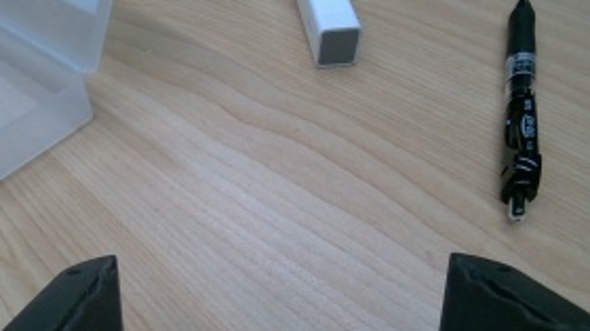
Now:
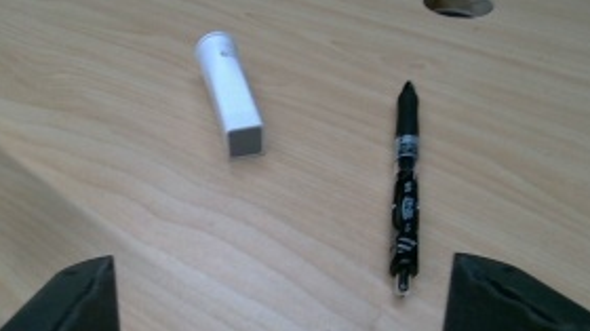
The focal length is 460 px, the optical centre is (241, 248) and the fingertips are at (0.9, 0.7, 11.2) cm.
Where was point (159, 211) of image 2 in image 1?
[239, 114]
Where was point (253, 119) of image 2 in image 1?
[351, 20]
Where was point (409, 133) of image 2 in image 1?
[526, 51]
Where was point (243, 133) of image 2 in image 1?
[338, 36]
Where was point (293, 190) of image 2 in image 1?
[389, 104]
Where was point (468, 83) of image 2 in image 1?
out of view
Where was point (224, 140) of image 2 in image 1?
[312, 45]
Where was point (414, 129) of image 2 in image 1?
[531, 47]
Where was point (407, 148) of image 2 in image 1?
[524, 66]
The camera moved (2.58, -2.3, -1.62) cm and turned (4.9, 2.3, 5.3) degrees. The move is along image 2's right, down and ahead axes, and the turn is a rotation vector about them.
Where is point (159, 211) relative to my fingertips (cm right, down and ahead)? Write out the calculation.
In image 1: (239, 114)
Lens distortion: small
With the camera's turn undone = (239, 114) rotated by (-4.9, -2.3, -5.3) degrees = (210, 157)
Parallax in y = 157 - 211 = -54 px
Pixels from centre = 157 - 248 = -91 px
Depth = (focal length * move down - pixels from centre * move ahead) / parallax = (460 * (-2.3) - (-91) * (-1.62)) / (-54) = (-1058 - 147.42) / (-54) = -1205.42 / (-54) = 22.3 cm
Right of the camera = (x - centre x) * depth / focal length = (159 - 241) * 22.3 / 460 = -4.0 cm
Down from the camera = (y - centre y) * depth / focal length = (211 - 248) * 22.3 / 460 = -1.8 cm
From the fingertips = (right, down, depth) - fingertips = (-4.0, -1.8, 22.3) - (0.9, 0.7, 11.2) = (-4.9, -2.5, 11.1) cm
Between the fingers? no
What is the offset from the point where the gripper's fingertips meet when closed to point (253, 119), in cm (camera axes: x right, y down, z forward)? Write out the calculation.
In image 1: (351, 20)
Lens distortion: small
With the camera's turn undone = (351, 20) rotated by (-4.9, -2.3, -5.3) degrees = (309, 61)
Parallax in y = 61 - 119 = -58 px
Pixels from centre = 61 - 248 = -187 px
Depth = (focal length * move down - pixels from centre * move ahead) / parallax = (460 * (-2.3) - (-187) * (-1.62)) / (-58) = (-1058 - 302.94) / (-58) = -1360.94 / (-58) = 23.5 cm
Right of the camera = (x - centre x) * depth / focal length = (253 - 241) * 23.5 / 460 = 0.6 cm
Down from the camera = (y - centre y) * depth / focal length = (119 - 248) * 23.5 / 460 = -6.6 cm
From the fingertips = (right, down, depth) - fingertips = (0.6, -6.6, 23.5) - (0.9, 0.7, 11.2) = (-0.3, -7.3, 12.3) cm
Between the fingers? no
